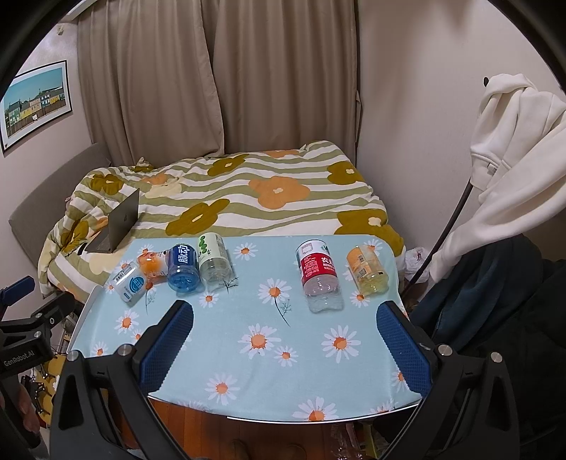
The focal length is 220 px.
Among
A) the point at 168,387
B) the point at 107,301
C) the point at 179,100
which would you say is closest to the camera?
the point at 168,387

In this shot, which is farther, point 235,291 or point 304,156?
point 304,156

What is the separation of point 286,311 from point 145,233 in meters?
0.82

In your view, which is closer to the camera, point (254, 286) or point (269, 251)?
point (254, 286)

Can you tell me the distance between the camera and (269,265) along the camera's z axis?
45.4cm

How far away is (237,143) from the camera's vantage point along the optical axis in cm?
149.9

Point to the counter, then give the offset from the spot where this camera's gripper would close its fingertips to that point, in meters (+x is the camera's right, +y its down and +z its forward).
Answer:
(247, 386), offset (-0.054, 0.181, 0.143)

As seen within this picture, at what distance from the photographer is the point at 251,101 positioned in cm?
128.2

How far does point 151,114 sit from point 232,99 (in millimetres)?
660

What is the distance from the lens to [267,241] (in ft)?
1.68

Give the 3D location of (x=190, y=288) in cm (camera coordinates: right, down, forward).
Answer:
(-18.5, 9.5, 40.2)

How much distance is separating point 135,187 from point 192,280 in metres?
1.09

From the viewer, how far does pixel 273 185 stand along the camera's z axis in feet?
3.46

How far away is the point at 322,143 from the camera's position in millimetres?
1365

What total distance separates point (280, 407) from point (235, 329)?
0.509ft

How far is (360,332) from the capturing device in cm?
33.1

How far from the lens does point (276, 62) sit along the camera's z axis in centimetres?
109.1

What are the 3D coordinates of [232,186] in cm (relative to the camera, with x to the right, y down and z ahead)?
(-24.3, -26.4, 100.7)
